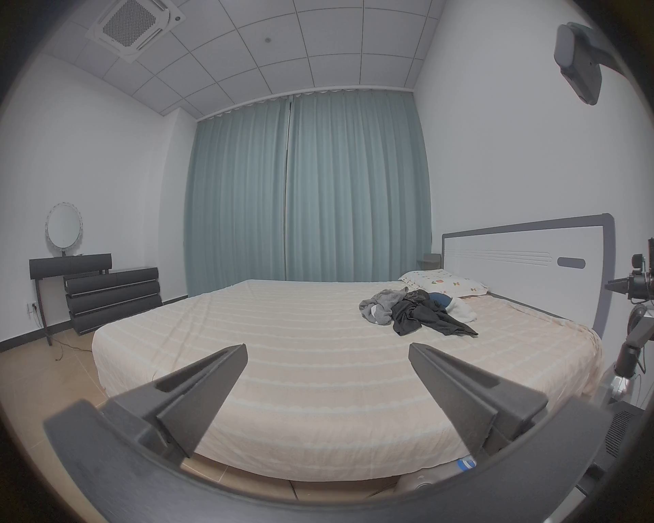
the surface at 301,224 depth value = 6.5ft
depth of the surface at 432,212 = 5.9ft
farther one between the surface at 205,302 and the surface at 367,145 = the surface at 367,145
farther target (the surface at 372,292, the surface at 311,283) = the surface at 311,283
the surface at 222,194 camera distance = 6.8ft
